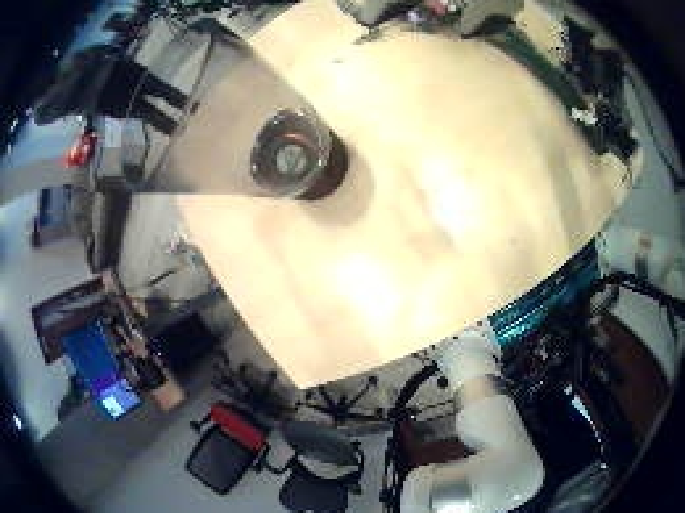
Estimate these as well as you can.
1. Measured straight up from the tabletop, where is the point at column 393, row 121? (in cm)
0.0 centimeters
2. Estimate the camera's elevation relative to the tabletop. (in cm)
30.5 centimeters
